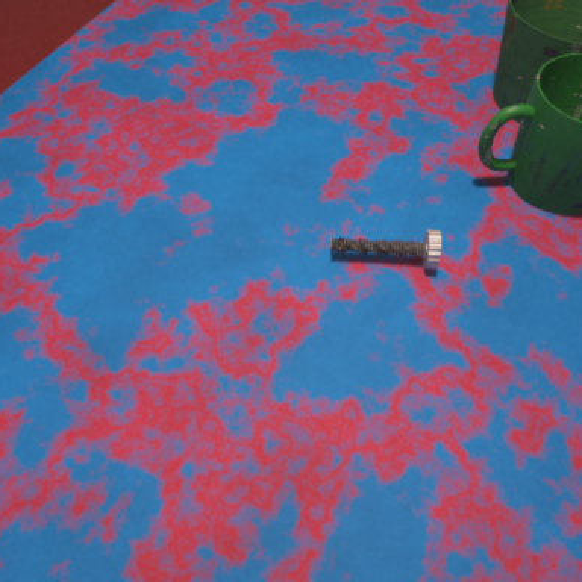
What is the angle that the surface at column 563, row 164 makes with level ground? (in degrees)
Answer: 86 degrees.
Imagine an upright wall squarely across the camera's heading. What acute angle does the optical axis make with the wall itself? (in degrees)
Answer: 33 degrees.
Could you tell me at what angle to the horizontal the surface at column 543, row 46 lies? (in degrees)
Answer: 82 degrees.
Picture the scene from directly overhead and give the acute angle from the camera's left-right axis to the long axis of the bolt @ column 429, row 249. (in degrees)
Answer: 7 degrees.
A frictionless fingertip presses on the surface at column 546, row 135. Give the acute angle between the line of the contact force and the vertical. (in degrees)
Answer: 87 degrees.
